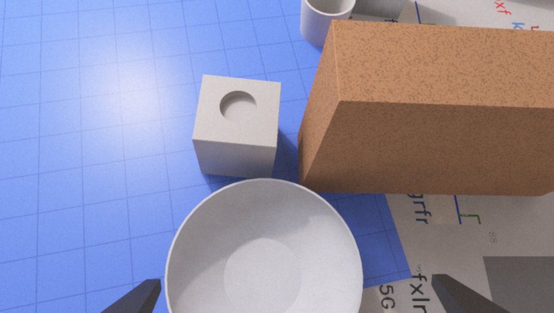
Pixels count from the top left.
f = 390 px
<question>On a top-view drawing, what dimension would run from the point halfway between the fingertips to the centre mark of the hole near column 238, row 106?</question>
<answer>0.15 m</answer>
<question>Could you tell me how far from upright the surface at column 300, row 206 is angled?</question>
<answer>40°</answer>
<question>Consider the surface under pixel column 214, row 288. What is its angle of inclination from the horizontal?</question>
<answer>27°</answer>
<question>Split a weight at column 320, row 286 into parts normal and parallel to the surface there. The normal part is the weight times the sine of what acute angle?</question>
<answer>57°</answer>
